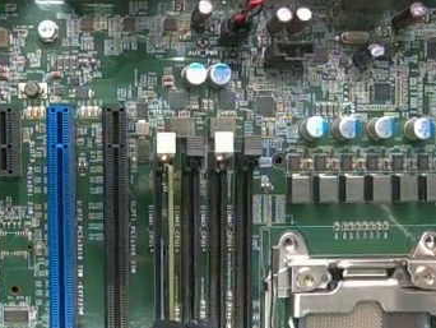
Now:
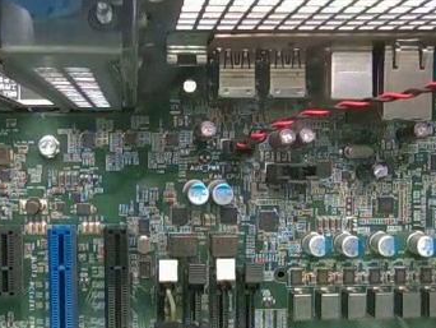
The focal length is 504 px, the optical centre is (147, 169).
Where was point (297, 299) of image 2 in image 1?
[295, 181]
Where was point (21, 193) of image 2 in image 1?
[20, 77]
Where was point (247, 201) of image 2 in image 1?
[245, 86]
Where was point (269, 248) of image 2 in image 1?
[267, 133]
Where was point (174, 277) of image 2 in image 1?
[172, 150]
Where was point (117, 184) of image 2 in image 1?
[116, 68]
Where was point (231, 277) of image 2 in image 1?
[229, 151]
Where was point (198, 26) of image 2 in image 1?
out of view
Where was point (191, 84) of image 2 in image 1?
out of view
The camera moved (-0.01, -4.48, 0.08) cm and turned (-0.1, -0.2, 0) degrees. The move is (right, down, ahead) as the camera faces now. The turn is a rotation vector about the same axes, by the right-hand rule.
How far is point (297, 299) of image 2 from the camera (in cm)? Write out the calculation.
In image 1: (295, 181)
Lens distortion: small
Without the rotation = (295, 181) rotated by (0.1, 0.2, 0) degrees = (297, 180)
Disparity in y = 180 - 299 = -119 px
Pixels from centre = 180 - 169 = 11 px
Depth = (focal length · move down - pixels from centre · move ahead) / disparity = (504 · (-4.48) - 11 · 0.08) / (-119) = (-2257.92 - 0.88) / (-119) = -2258.8 / (-119) = 19.0 cm
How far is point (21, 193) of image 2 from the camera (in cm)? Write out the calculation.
In image 1: (20, 77)
Lens distortion: small
Without the rotation = (20, 77) rotated by (0.1, 0.2, 0) degrees = (22, 76)
Disparity in y = 76 - 193 = -117 px
Pixels from centre = 76 - 169 = -93 px
Depth = (focal length · move down - pixels from centre · move ahead) / disparity = (504 · (-4.48) - (-93) · 0.08) / (-117) = (-2257.92 - (-7.44)) / (-117) = -2250.48 / (-117) = 19.2 cm
